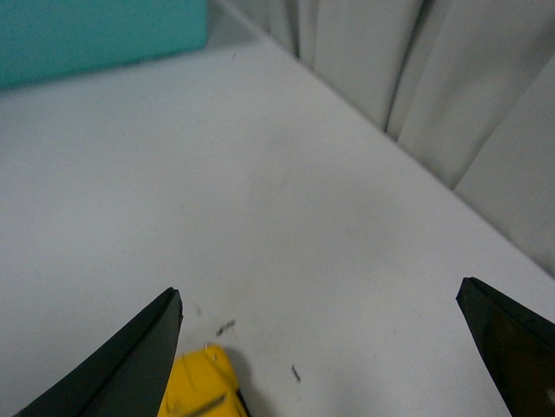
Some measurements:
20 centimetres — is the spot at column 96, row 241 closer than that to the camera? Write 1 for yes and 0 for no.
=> 0
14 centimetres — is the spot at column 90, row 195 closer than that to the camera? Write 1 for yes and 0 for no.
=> 0
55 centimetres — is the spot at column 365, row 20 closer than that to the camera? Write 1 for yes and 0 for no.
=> 1
